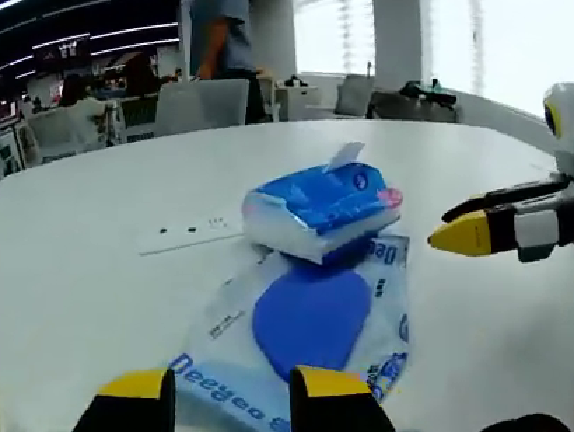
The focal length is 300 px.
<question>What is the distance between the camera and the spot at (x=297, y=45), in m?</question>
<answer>4.170</answer>
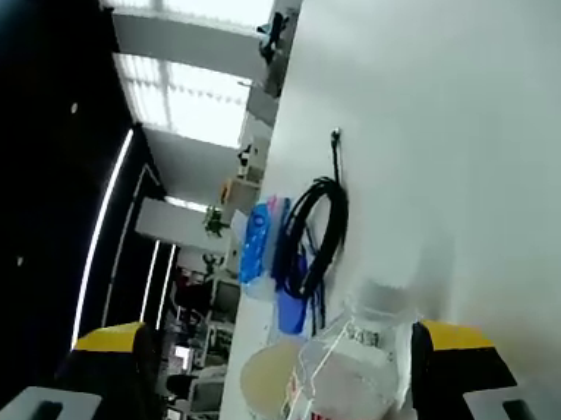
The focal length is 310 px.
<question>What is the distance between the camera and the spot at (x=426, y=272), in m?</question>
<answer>0.160</answer>
